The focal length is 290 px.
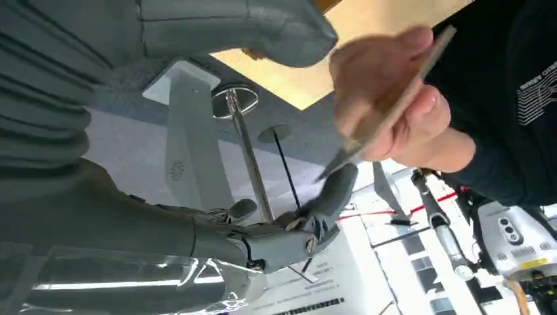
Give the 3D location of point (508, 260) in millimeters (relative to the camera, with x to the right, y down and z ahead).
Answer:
(1108, 488, 1357)

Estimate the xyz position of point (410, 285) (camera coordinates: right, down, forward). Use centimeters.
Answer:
(234.5, 226.6, 504.3)

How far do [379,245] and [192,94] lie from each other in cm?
512.3

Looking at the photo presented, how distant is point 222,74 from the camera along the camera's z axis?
1.524m

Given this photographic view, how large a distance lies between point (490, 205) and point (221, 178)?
136.9 cm

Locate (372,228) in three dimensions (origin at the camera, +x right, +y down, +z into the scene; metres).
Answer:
(1.846, 1.379, 5.626)

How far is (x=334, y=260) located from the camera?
495.9 centimetres

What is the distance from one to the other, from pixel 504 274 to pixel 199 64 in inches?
71.57

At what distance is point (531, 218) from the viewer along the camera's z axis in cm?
134.0

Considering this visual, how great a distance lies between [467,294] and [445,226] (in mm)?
4070

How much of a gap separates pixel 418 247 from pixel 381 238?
2.165 feet

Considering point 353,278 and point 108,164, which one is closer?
point 108,164

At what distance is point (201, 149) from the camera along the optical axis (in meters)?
1.270

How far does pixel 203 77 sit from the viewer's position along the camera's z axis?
4.739 feet

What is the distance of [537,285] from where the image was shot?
52.65 inches

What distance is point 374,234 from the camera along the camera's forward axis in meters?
5.581

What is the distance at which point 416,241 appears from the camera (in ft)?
16.770

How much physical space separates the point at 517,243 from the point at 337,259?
12.604 ft

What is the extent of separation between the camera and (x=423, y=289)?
16.119 feet
